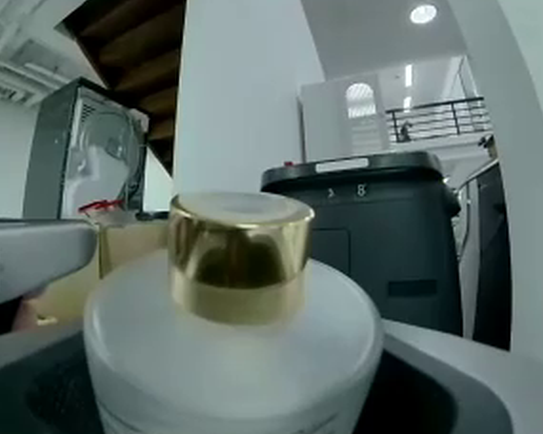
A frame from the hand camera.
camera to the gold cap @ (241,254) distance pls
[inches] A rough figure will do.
3 in

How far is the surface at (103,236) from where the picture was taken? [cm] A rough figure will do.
65 cm

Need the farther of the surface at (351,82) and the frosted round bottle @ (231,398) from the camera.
The surface at (351,82)

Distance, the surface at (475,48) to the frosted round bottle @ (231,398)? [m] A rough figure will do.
0.76 m

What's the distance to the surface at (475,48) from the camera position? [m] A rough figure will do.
0.51 m

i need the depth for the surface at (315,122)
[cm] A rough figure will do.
177 cm

